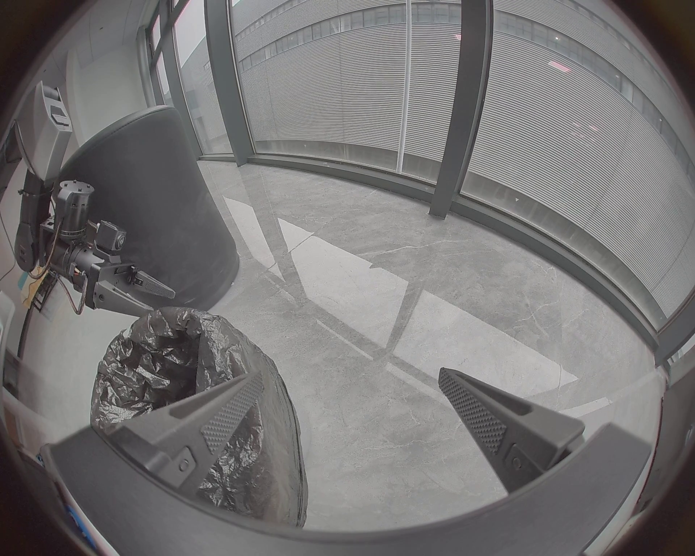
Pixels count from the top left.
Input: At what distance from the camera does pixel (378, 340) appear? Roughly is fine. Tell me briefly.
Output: The camera is separated from pixel (378, 340) by 362 mm.
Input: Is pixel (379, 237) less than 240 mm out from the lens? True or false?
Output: False.
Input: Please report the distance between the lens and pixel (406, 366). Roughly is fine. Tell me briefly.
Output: The distance between the lens and pixel (406, 366) is 323 mm.
